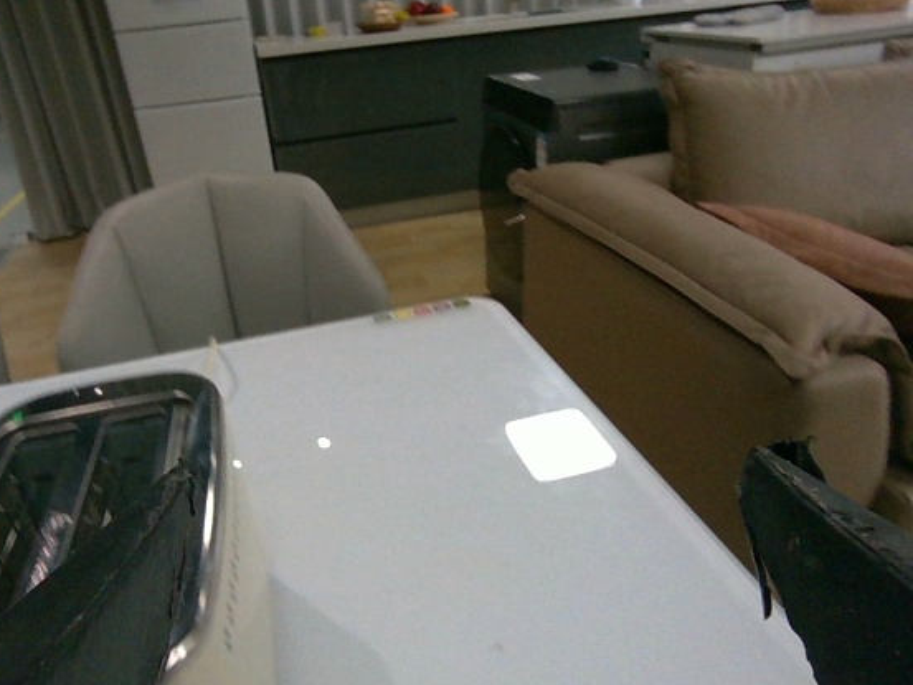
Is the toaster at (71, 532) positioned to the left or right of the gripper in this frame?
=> left
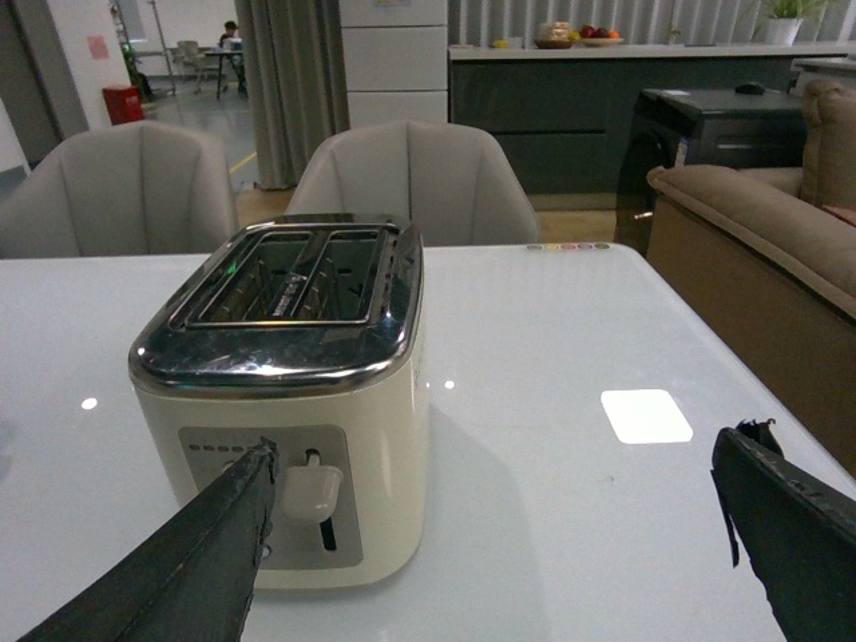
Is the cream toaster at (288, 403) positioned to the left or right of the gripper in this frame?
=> left
